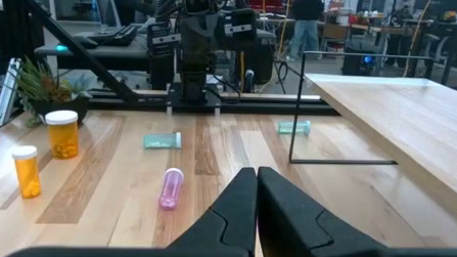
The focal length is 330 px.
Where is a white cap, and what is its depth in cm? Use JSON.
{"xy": [62, 117], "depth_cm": 49.8}
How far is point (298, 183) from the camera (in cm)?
48.4
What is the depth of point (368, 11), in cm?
421.4
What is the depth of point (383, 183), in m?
0.50
